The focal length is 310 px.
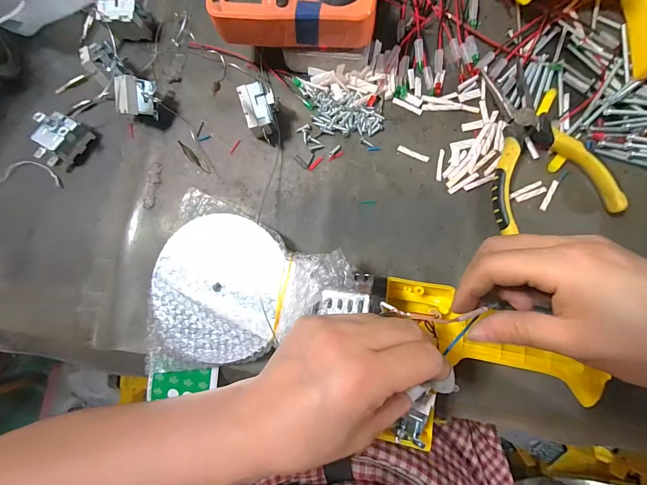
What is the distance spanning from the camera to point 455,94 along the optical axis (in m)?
0.279

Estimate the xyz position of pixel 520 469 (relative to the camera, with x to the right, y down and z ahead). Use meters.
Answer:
(0.560, 0.646, 0.886)

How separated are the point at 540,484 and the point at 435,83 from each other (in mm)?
1027

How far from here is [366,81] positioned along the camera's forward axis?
0.908ft

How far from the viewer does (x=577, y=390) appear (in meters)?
0.211

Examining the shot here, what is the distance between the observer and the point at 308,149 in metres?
0.282

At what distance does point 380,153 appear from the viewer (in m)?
0.278

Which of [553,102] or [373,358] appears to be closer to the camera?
[373,358]

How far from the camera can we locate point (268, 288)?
0.245 metres

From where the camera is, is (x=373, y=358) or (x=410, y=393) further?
(x=410, y=393)

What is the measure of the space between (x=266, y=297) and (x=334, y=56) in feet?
0.684

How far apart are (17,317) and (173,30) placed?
1.006 ft

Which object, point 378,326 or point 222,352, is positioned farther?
point 222,352

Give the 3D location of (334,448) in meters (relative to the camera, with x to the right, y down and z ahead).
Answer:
(0.005, 0.103, 0.155)

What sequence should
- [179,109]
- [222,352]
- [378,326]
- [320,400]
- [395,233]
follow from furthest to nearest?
[179,109], [395,233], [222,352], [378,326], [320,400]

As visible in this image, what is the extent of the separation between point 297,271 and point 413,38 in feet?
0.780

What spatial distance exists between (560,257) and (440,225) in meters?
0.117

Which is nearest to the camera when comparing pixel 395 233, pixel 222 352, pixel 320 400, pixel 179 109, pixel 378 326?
pixel 320 400

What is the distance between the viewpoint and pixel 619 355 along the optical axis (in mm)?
140

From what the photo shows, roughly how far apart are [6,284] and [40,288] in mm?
25

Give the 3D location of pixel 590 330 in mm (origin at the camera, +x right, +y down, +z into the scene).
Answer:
(125, 41, 146)

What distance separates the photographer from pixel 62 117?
279 mm

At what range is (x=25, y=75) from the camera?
319 millimetres
